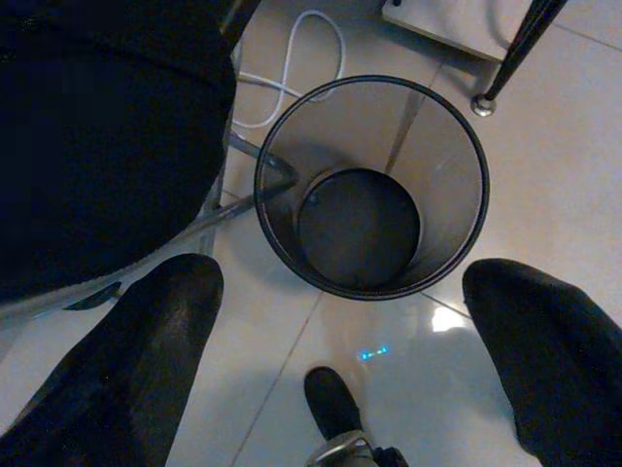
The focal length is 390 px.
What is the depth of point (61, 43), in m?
0.166
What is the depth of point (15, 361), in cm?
64.0
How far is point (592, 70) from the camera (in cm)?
72.3
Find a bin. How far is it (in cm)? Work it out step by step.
Pixel: (468, 146)
Edges: (254, 187), (489, 187)
Size in the image = 489 - 254 = 235 px
Real size ≈ 25.6 cm
Depth = focal length · real size / size in the image = 390 · 25.6 / 235 = 42.5 cm
